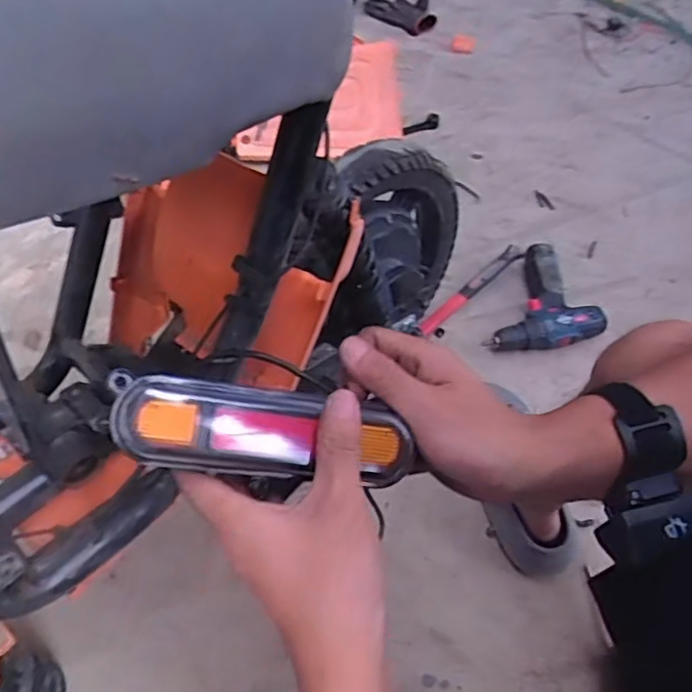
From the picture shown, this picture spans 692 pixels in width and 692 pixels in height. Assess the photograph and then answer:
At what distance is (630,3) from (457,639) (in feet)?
6.050

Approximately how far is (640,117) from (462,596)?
117.4cm

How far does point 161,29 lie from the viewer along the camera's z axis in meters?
0.304

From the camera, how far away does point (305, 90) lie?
34.8cm

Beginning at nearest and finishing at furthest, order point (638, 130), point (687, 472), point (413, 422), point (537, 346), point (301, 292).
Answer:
point (413, 422) < point (687, 472) < point (301, 292) < point (537, 346) < point (638, 130)

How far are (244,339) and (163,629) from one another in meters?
0.462

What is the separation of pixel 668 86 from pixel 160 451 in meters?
1.635

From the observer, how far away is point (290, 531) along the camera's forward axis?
0.302 meters

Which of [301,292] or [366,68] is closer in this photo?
[301,292]

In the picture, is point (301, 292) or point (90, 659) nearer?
point (301, 292)

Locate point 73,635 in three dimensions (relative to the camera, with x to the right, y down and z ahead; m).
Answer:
(-0.323, 0.343, 0.781)

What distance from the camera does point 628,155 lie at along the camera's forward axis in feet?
4.588

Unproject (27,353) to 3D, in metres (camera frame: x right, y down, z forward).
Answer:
(-0.509, 0.012, 1.052)

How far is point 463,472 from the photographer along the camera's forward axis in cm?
35.2

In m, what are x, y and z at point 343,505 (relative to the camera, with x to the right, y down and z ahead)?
(-0.001, 0.074, 0.305)

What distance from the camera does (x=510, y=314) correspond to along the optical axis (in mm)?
1101

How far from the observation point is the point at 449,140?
4.760 ft

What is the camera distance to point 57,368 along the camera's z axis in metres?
0.661

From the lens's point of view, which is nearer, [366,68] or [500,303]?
[500,303]

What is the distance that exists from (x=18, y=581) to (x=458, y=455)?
408 millimetres

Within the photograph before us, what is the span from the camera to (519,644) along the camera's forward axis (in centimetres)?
77.8

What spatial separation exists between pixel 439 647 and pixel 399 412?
53.4cm

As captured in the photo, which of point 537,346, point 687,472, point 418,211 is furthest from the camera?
point 537,346
